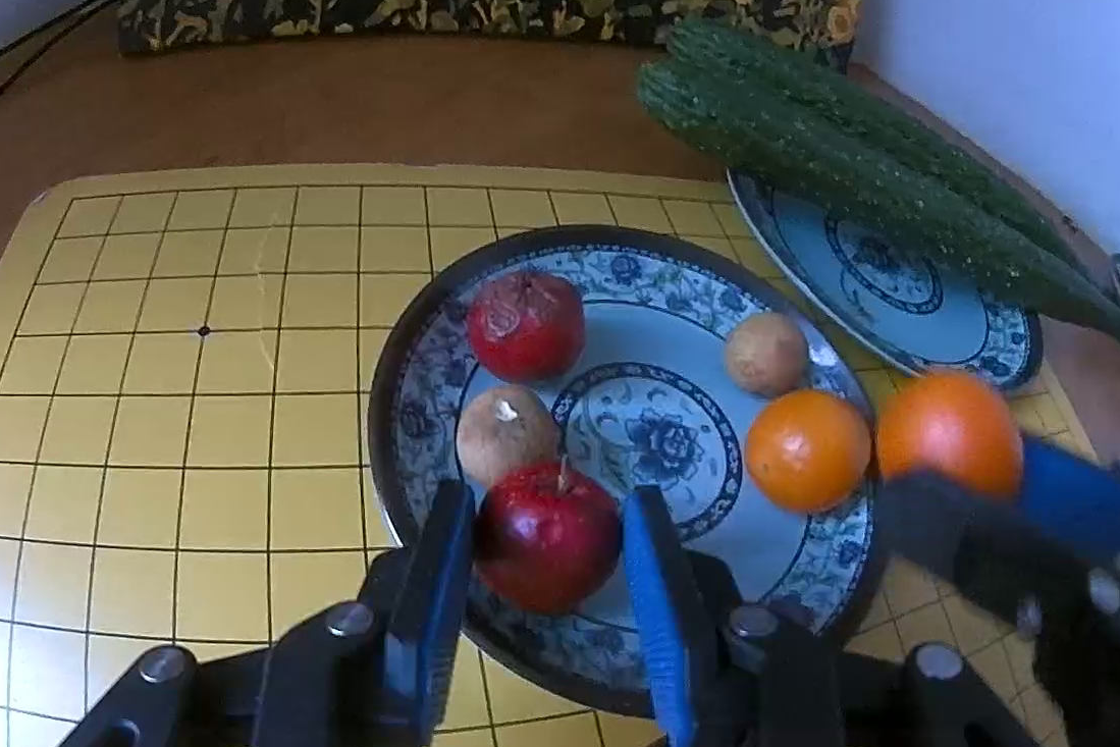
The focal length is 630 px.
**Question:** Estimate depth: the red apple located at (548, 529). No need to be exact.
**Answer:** The depth is 12cm.

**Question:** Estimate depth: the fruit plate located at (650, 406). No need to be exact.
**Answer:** The depth is 18cm.

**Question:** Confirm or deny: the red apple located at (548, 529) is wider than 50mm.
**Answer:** no

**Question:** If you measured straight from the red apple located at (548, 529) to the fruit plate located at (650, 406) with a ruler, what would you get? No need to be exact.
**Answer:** About 7cm apart.

